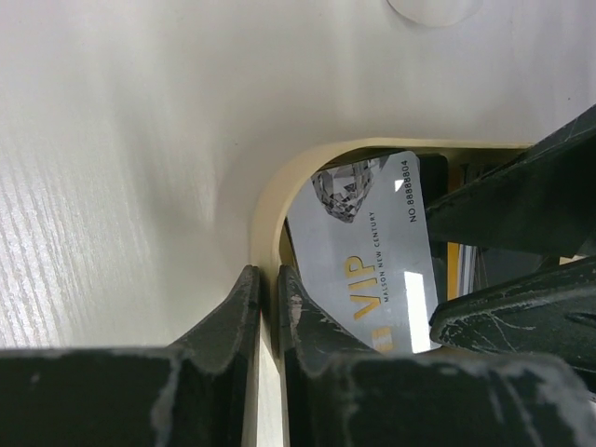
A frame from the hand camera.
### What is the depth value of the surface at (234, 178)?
16.0 centimeters

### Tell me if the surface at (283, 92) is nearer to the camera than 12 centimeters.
no

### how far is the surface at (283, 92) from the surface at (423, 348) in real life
11.5 centimeters

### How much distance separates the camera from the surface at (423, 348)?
15.8 centimeters

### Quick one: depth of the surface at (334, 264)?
15.2 centimeters

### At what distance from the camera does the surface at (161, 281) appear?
15.5 centimeters

